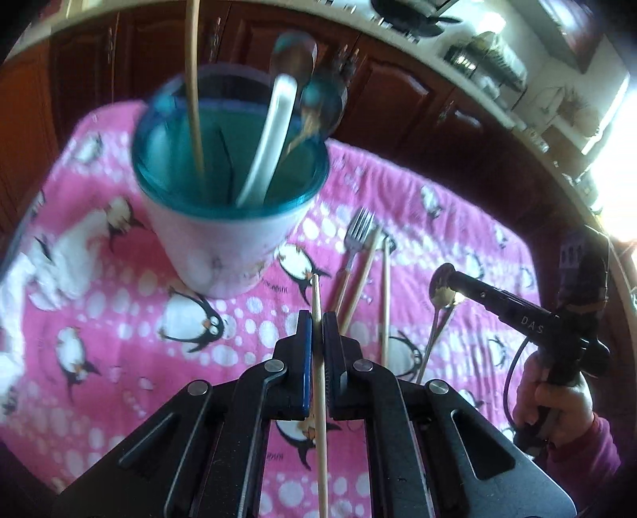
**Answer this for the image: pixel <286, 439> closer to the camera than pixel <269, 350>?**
Yes.

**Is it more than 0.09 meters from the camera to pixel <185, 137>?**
Yes.

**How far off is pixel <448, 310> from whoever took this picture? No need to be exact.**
0.27 meters.

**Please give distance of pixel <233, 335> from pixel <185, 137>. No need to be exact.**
0.15 meters.

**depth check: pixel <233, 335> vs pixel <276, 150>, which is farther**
Pixel <233, 335>.

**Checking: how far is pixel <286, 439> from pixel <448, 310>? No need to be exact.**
0.23 meters.

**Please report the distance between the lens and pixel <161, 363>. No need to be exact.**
0.14 meters.

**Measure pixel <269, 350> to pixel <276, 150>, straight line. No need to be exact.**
0.14 meters.

